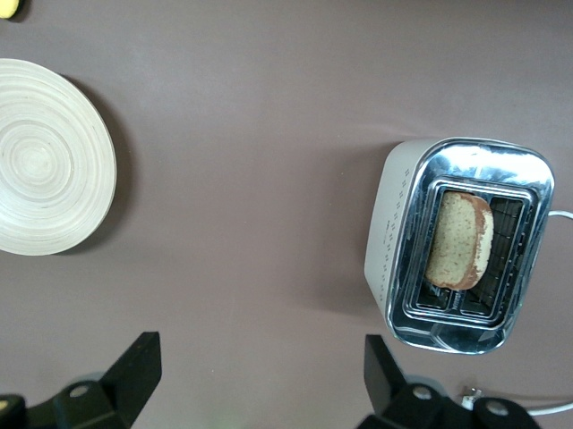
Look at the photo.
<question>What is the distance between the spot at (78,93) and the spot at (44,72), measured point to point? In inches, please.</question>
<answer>My estimate is 2.1 in.</answer>
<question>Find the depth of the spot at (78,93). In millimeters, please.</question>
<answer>The spot at (78,93) sits about 503 mm away.</answer>
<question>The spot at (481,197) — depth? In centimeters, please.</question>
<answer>The spot at (481,197) sits about 35.7 cm away.</answer>
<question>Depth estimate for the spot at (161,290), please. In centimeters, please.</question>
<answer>Looks like 60.1 cm.</answer>
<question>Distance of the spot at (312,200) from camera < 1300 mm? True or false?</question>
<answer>true</answer>
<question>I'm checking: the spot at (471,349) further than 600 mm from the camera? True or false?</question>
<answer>false</answer>
